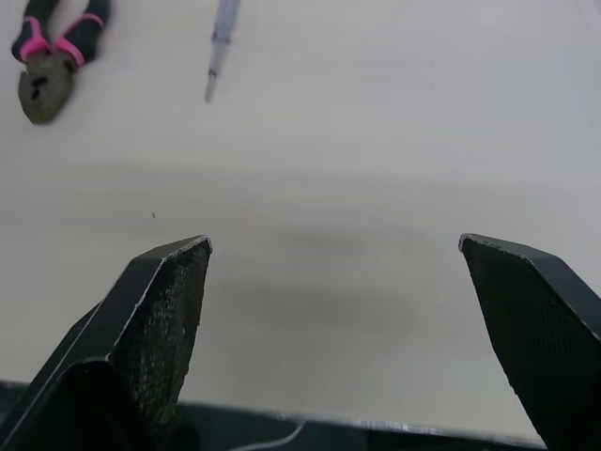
The distance between the lens and point 192,306 is 3.3 inches.
Between point 90,71 and point 562,287, the object deeper in the scene is point 90,71.
The camera sees point 74,58 at a depth of 9.2 inches.
Of the two, point 36,90 and point 532,265, the one nearest the camera is point 532,265.
From point 192,306 to point 74,58 it is 9.0 inches.
Looking through the camera, point 157,420 is about 2.6 inches away.
From point 562,287 to point 36,90 it is 10.5 inches.
